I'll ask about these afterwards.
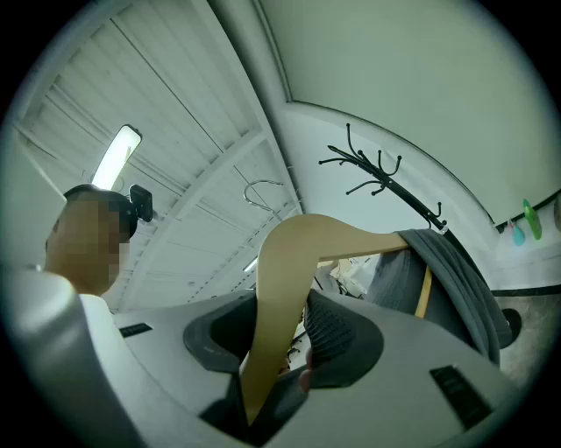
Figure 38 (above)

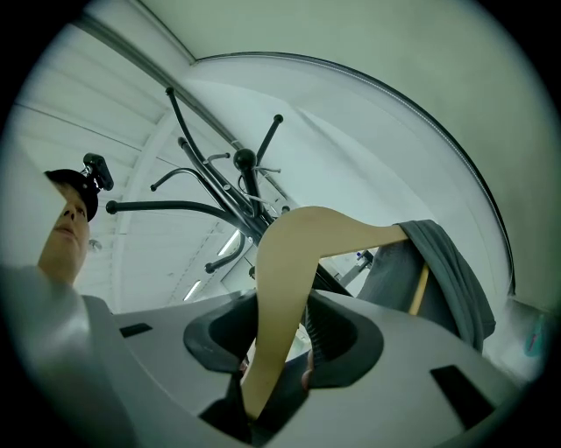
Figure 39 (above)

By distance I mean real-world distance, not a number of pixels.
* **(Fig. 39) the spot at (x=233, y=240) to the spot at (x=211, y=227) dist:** 69 centimeters
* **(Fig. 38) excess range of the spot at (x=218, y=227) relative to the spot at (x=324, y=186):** 45 centimeters
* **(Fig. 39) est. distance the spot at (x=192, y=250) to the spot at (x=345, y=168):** 330 centimeters
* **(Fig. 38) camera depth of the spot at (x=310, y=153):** 138 centimeters
